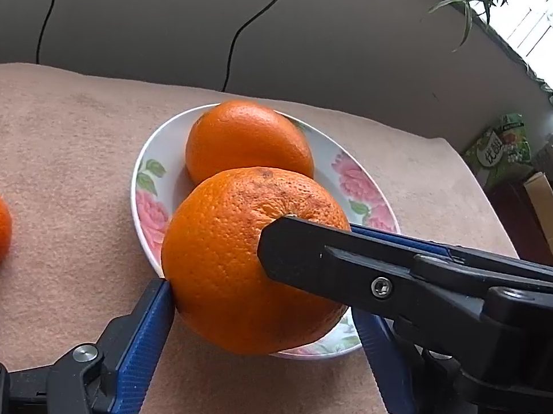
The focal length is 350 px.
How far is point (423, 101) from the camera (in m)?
0.605
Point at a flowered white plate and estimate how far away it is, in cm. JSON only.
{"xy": [160, 185], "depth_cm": 18.7}
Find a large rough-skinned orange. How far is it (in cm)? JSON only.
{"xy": [227, 297], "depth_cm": 10.2}
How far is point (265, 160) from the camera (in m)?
0.186
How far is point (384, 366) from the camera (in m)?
0.080
